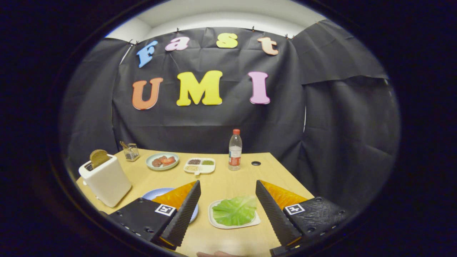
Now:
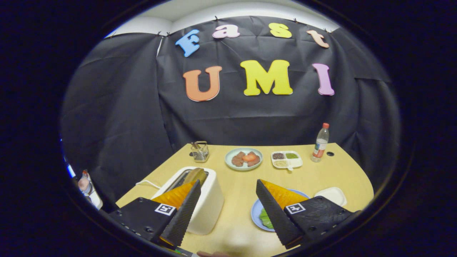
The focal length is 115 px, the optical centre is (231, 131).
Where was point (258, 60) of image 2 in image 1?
[193, 72]
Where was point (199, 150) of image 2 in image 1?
[129, 150]
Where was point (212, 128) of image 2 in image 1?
[148, 134]
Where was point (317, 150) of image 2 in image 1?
[230, 158]
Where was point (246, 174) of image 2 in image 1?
[158, 173]
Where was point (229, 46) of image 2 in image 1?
[174, 59]
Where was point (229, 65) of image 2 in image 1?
[169, 77]
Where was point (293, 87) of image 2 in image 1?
[223, 97]
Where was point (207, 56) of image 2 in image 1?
[155, 68]
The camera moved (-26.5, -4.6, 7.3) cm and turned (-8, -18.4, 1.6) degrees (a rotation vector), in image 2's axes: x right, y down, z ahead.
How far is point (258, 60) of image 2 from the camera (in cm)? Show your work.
Same point in image 1: (193, 72)
Lens distortion: too large to triangulate
Estimated depth ≈ 66.8 cm
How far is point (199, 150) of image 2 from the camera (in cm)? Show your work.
Same point in image 1: (129, 150)
Lens distortion: too large to triangulate
Estimated depth ≈ 58.0 cm
